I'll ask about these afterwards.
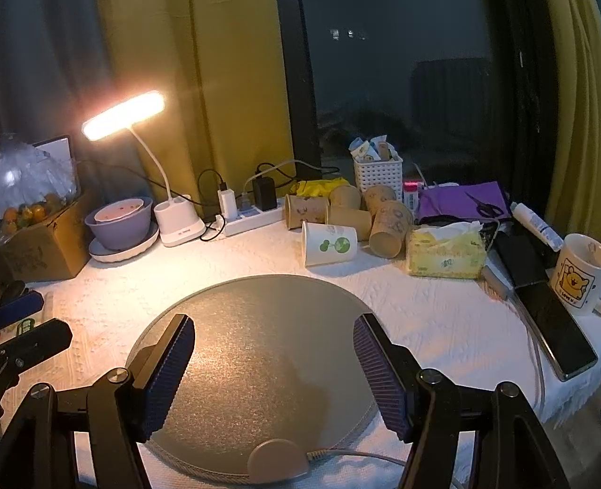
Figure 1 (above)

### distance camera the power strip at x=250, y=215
~61.7 centimeters.

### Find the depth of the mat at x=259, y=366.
~29.7 centimeters.

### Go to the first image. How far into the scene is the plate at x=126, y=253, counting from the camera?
~52.0 centimeters.

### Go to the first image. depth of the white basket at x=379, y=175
~57.9 centimeters.

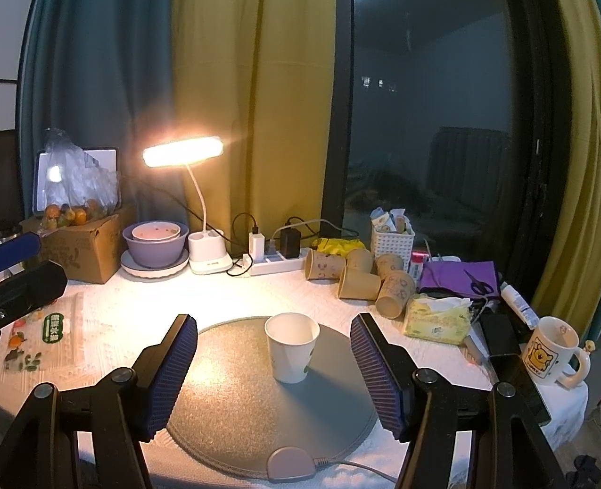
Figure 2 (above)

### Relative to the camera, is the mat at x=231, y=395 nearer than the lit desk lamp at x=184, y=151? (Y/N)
Y.

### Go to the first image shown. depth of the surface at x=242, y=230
~60.8 centimeters.

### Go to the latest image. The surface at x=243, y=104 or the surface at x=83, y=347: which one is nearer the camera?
The surface at x=83, y=347.

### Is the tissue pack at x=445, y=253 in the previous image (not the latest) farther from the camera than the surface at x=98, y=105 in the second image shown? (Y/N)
N.

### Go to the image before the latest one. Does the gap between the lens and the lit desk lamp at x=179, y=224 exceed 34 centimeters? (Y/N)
Y.

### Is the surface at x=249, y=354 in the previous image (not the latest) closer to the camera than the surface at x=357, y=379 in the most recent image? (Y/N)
Y.

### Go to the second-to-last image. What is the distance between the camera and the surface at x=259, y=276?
~45.4 centimeters.

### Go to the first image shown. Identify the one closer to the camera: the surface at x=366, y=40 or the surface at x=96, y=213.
The surface at x=96, y=213.

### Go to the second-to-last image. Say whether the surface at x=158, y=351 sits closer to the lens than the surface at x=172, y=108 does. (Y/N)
Y.

